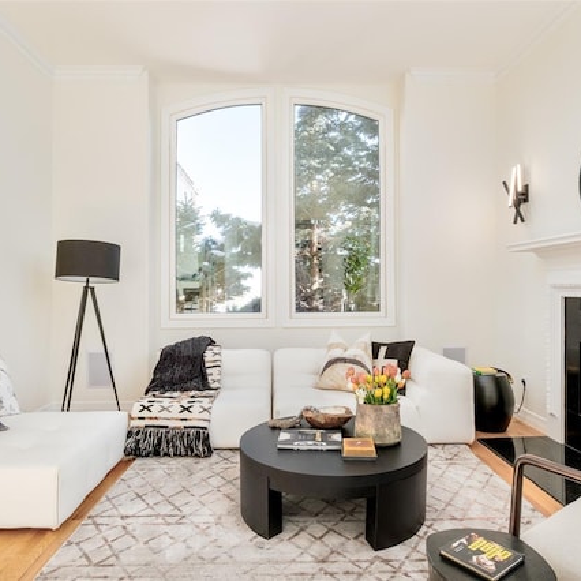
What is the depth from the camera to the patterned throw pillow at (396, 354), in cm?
373.4
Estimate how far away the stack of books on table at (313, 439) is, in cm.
224.0
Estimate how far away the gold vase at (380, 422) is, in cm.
220.5
